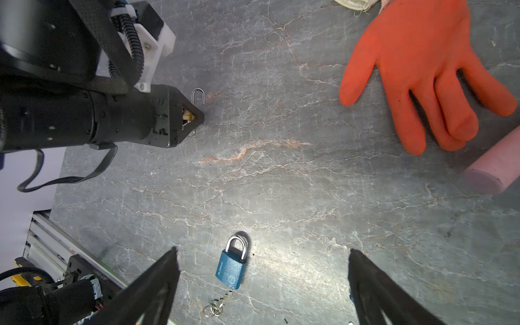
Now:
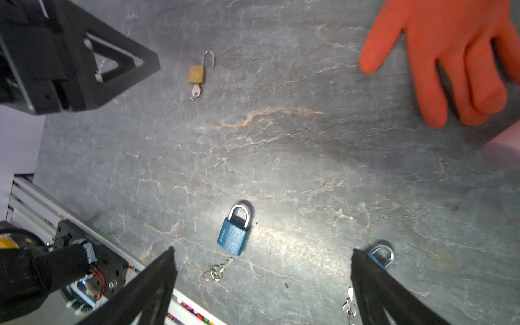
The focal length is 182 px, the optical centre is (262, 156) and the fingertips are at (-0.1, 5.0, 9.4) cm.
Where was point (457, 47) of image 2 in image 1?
[426, 78]
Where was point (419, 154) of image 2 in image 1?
[405, 180]
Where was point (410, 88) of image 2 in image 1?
[389, 117]
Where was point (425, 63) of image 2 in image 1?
[399, 94]
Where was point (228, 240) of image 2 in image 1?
[226, 273]
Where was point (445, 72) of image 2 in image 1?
[419, 102]
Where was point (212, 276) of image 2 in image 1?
[212, 311]
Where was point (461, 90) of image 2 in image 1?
[435, 117]
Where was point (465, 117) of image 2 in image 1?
[443, 143]
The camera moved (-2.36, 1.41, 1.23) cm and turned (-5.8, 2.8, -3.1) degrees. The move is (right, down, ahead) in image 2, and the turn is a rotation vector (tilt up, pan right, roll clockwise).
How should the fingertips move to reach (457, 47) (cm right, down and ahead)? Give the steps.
Same point in image 1: (426, 78)
Lens distortion: small
With the camera's turn undone = (426, 78) rotated by (5.8, -2.8, 3.1) degrees = (422, 68)
Parallax in x = 422 - 457 = -35 px
Pixels from centre = 422 - 262 = 160 px
Depth = (focal length · move right - pixels from centre · move ahead) / parallax = (182 · (-2.36) - 160 · 1.23) / (-35) = (-429.52 - 196.8) / (-35) = -626.32 / (-35) = 17.9 cm
Right of the camera ≈ 19.2 cm
Down from the camera ≈ -10.0 cm
From the fingertips = (right, down, depth) - fingertips = (19.2, -10.0, 17.9) - (-0.1, 5.0, 9.4) = (19.3, -15.0, 8.5) cm
Between the fingers? no
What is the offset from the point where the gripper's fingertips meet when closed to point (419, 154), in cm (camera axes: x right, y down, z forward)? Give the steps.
Same point in image 1: (405, 180)
Lens distortion: small
With the camera's turn undone = (405, 180) rotated by (5.8, -2.8, 3.1) degrees = (389, 168)
Parallax in x = 389 - 419 = -30 px
Pixels from centre = 389 - 262 = 127 px
Depth = (focal length · move right - pixels from centre · move ahead) / parallax = (182 · (-2.36) - 127 · 1.23) / (-30) = (-429.52 - 156.21) / (-30) = -585.73 / (-30) = 19.5 cm
Right of the camera = (x - centre x) · depth / focal length = (419 - 262) · 19.5 / 182 = 16.8 cm
Down from the camera = (y - centre y) · depth / focal length = (154 - 156) · 19.5 / 182 = -0.2 cm
From the fingertips = (right, down, depth) - fingertips = (16.8, -0.2, 19.5) - (-0.1, 5.0, 9.4) = (16.9, -5.2, 10.1) cm
Between the fingers? no
